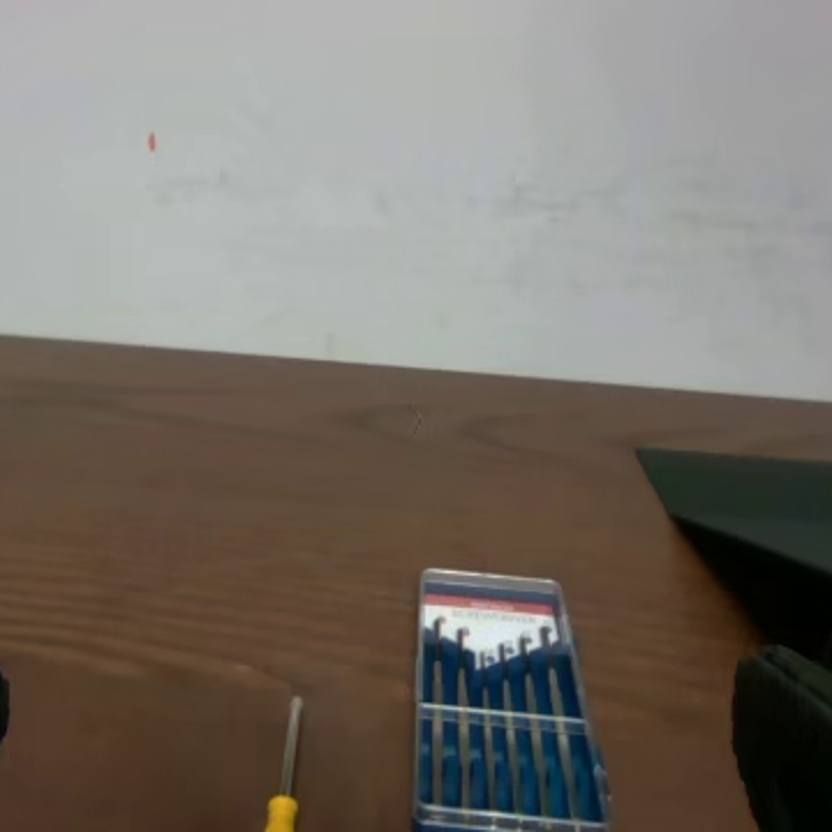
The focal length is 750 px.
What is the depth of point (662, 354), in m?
0.606
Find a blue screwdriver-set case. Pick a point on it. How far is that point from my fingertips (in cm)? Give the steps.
Where the fingertips would meet: pixel (365, 683), depth ≈ 9.5 cm
Blue screwdriver-set case: pixel (509, 763), depth ≈ 28.0 cm
Forward = object depth − fingertip depth = 28.0 − 9.5 = 18.5 cm
Right of the fingertips ≈ 5.2 cm
Down from the fingertips ≈ 9.6 cm
Straight-line distance = √(forward² + right² + down²) = √(18.5² + 5.2² + 9.6²) = 21.5 cm
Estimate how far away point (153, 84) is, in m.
0.546
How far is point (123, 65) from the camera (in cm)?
54.2
